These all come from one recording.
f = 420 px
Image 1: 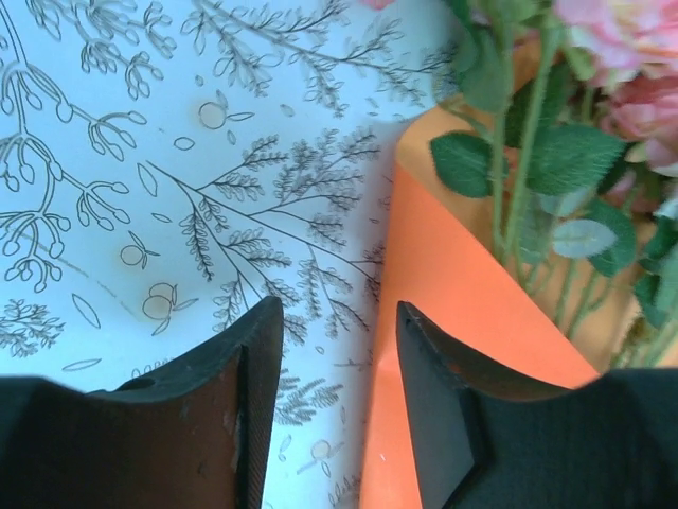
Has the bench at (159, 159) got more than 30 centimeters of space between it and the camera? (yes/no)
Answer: no
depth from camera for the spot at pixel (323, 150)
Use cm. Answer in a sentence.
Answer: The depth of the spot at pixel (323, 150) is 16 centimeters.
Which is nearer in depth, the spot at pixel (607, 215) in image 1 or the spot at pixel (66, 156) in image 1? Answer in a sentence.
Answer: In the comparison between the spot at pixel (607, 215) in image 1 and the spot at pixel (66, 156) in image 1, the closer to the camera is the spot at pixel (66, 156) in image 1.
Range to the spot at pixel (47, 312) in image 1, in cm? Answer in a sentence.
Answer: The z-distance from the camera to the spot at pixel (47, 312) in image 1 is 13 centimeters.
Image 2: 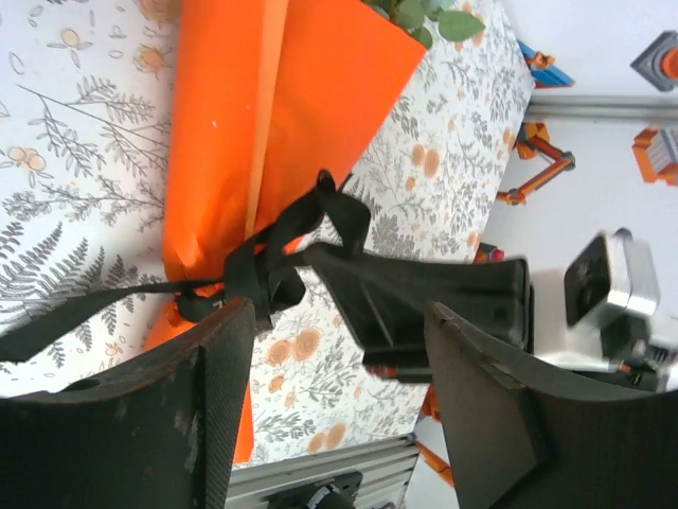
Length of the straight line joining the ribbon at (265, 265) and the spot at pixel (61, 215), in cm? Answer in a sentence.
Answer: From the ribbon at (265, 265) to the spot at pixel (61, 215) it is 14 centimeters.
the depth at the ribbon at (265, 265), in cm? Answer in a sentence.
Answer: Looking through the camera, the ribbon at (265, 265) is about 30 centimeters away.
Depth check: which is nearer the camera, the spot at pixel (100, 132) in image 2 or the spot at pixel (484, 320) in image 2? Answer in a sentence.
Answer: Between the spot at pixel (484, 320) in image 2 and the spot at pixel (100, 132) in image 2, the nearer to the camera turns out to be the spot at pixel (484, 320) in image 2.
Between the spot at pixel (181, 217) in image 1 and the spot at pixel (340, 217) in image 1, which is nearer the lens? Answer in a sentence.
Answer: Comparing how far the spot at pixel (340, 217) in image 1 and the spot at pixel (181, 217) in image 1 are from the camera, the nearer is the spot at pixel (181, 217) in image 1.
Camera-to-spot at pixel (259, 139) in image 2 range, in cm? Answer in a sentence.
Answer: In camera coordinates, the spot at pixel (259, 139) in image 2 has a depth of 31 centimeters.
